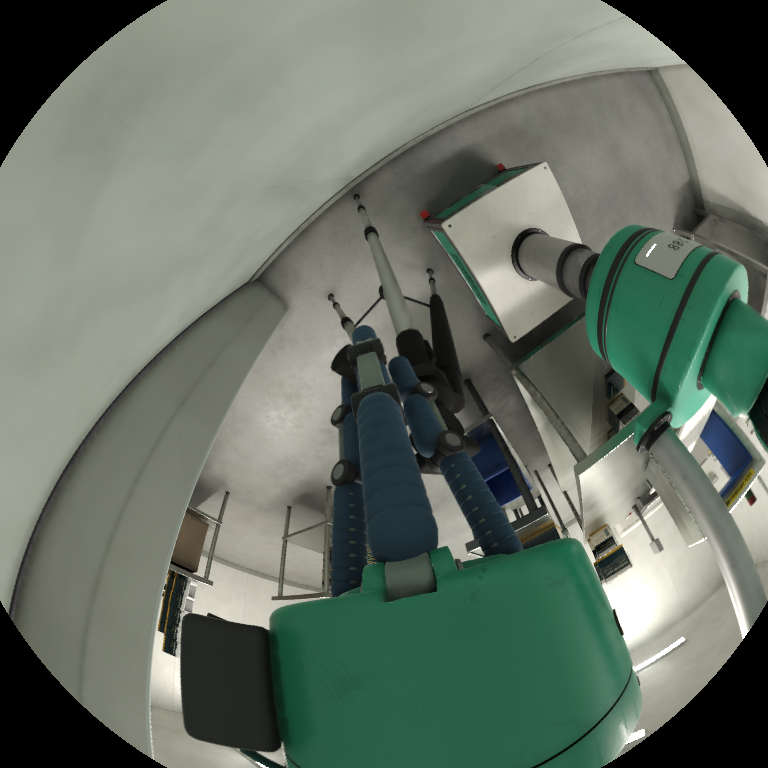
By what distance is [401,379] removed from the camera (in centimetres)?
16.5

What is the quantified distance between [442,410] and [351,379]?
0.269ft

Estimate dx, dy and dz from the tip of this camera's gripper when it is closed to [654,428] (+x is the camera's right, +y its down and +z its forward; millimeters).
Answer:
(419, 77, 75)

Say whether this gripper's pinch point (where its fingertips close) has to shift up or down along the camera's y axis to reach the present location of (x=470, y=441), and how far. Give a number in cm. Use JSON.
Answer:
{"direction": "down", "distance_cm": 5.2}

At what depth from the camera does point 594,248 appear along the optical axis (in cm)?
101.1

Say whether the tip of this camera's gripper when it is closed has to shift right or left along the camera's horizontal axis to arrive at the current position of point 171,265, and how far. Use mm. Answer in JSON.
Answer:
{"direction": "left", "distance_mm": 258}

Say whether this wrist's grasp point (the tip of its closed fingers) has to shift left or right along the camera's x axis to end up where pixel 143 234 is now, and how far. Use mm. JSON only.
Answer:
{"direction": "left", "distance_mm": 198}

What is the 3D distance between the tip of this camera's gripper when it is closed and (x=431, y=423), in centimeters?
6.1

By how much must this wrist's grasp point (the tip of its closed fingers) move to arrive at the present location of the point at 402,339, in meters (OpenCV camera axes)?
(0.024, -0.032, 0.071)

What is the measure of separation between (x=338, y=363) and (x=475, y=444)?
0.12 m

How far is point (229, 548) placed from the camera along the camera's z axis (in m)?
2.85

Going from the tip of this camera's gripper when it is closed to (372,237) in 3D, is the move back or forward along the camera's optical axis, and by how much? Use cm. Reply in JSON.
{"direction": "forward", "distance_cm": 27.8}

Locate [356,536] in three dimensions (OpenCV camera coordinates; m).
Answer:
(-0.012, 0.066, 0.101)

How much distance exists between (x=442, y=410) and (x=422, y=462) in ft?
0.15

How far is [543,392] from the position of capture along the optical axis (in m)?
1.12

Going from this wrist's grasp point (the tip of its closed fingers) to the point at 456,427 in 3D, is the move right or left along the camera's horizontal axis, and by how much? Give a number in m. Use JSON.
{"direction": "right", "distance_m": 0.063}

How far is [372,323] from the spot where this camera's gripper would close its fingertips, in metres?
1.07

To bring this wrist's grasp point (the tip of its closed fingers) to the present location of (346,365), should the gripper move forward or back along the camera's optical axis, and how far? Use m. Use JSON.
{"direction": "back", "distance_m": 0.021}

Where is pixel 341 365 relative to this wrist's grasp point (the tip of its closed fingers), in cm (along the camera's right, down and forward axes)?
(-1.8, -0.1, -2.2)

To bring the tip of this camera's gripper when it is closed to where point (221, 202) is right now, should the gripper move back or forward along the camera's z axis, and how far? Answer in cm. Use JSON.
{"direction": "forward", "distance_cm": 4.3}
